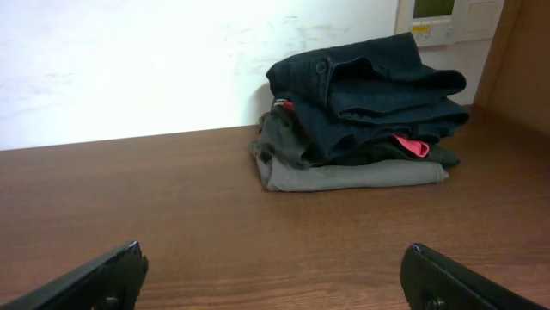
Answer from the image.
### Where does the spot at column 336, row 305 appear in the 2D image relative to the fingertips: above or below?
Below

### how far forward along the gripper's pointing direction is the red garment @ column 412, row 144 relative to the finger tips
293 mm

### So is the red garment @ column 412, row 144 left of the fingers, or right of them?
Right

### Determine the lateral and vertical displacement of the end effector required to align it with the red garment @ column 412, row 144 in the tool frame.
196 mm right and 79 mm down

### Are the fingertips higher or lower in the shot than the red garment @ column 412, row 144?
Lower

